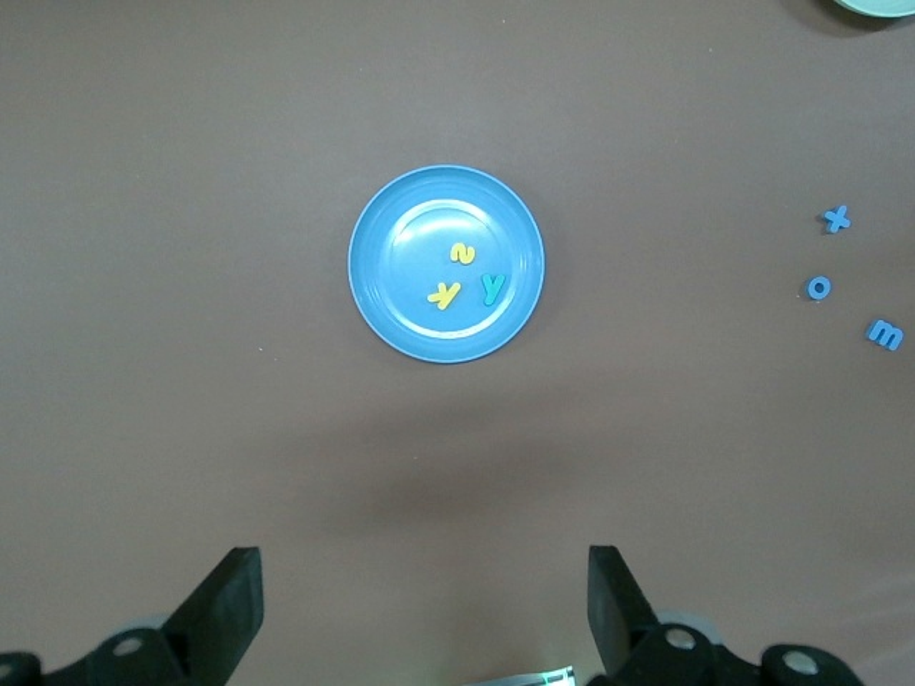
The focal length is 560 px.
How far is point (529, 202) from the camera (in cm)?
57.6
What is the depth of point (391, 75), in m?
0.552
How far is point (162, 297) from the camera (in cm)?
57.2
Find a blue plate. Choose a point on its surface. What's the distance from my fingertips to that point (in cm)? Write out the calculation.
Where the fingertips would meet: at (427, 558), depth ≈ 16.4 cm
Blue plate: at (446, 246), depth ≈ 57.2 cm
Ahead = object depth - fingertip depth = 57.2 - 16.4 = 40.8 cm
Right of the fingertips ≈ -0.5 cm
Down from the fingertips ≈ -16.8 cm
Total distance = sqrt(ahead^2 + right^2 + down^2) = sqrt(40.8^2 + (-0.5)^2 + (-16.8)^2) = 44.1 cm
